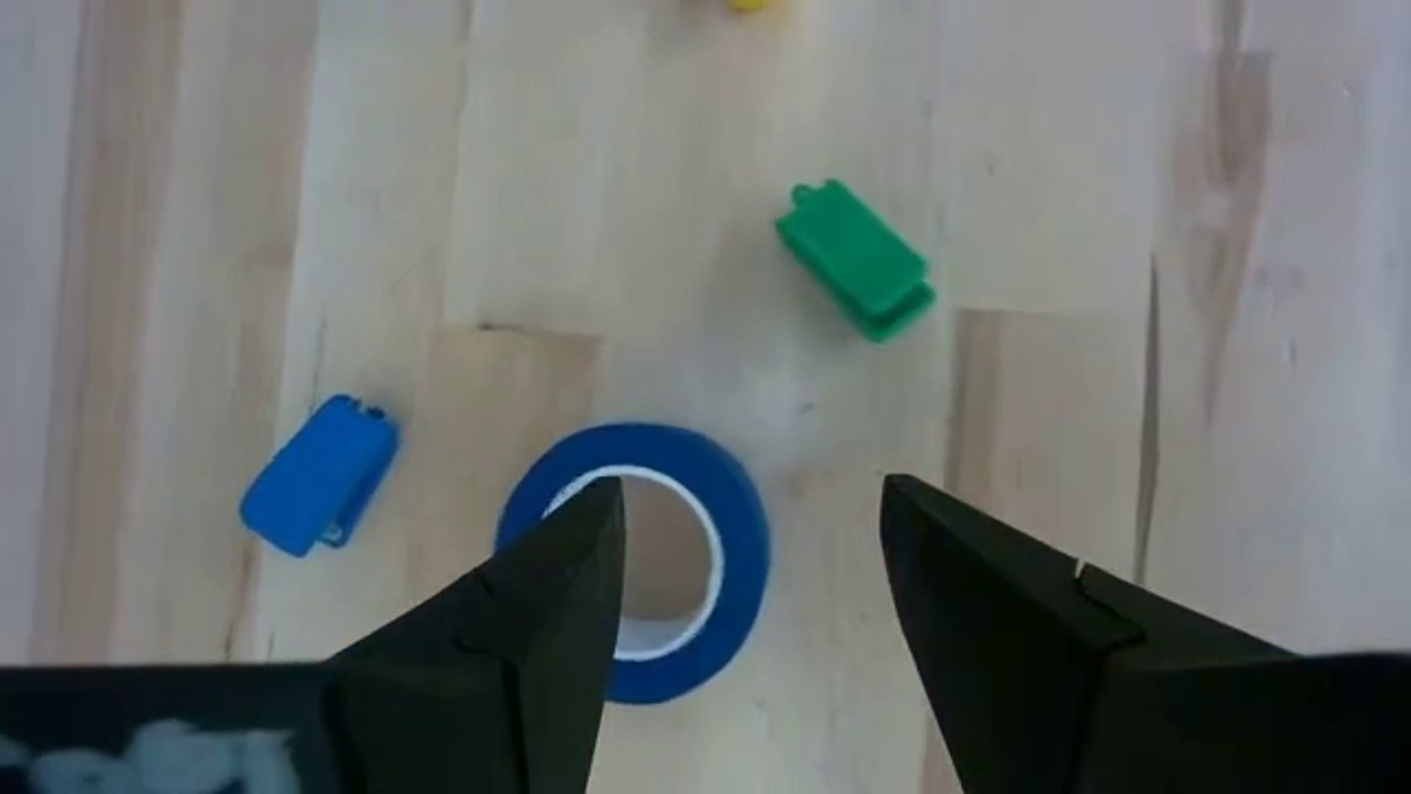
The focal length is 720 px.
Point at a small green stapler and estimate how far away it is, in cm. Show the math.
Pixel: (858, 261)
Opposite edges: (795, 185), (914, 319)
Size in pixels = sqrt((914 - 795)**2 + (319 - 185)**2) = 179 px
True size ~ 4.2 cm
Depth = focal length * true size / size in pixels = 720 * 4.2 / 179 = 16.9 cm
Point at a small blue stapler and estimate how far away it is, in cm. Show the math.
Pixel: (318, 473)
Opposite edges: (275, 547), (370, 406)
Size in pixels = sqrt((370 - 275)**2 + (547 - 406)**2) = 170 px
True size ~ 4.0 cm
Depth = focal length * true size / size in pixels = 720 * 4.0 / 170 = 16.9 cm
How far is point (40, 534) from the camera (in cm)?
20.8
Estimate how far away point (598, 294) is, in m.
0.18
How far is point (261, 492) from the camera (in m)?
0.17
